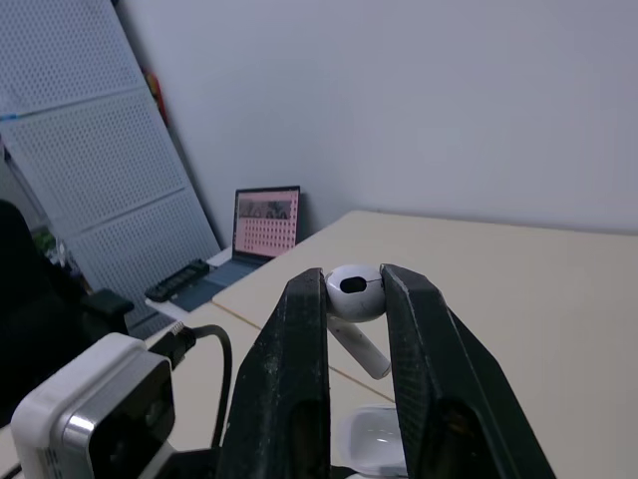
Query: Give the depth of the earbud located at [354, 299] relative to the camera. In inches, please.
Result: 3.7 in
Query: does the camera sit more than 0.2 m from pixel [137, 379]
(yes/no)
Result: no
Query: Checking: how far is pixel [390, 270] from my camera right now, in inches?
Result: 3.8 in
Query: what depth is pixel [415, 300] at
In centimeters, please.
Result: 7.9 cm
